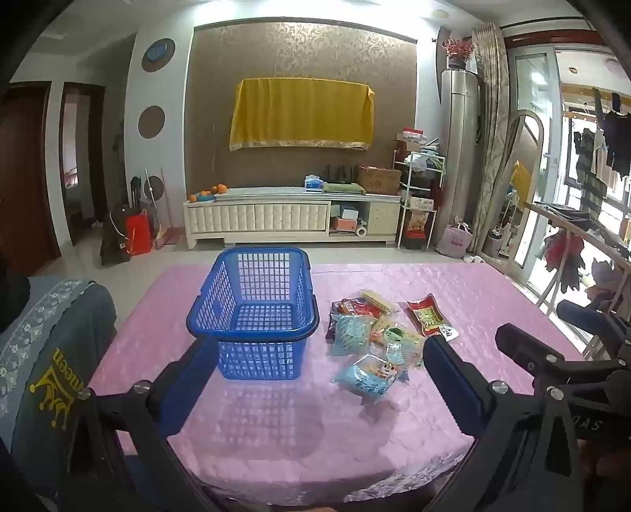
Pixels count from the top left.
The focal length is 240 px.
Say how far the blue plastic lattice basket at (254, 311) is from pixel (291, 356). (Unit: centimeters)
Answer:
~22.3 centimeters
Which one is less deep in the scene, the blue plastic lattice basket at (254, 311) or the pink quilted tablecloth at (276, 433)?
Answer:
The pink quilted tablecloth
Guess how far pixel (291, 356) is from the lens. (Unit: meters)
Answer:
~0.320 meters
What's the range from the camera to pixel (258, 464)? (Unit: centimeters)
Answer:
~22.1 centimeters
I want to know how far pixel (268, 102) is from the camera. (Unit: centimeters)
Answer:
~159.7 centimeters
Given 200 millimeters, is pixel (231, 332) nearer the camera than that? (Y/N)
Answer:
N
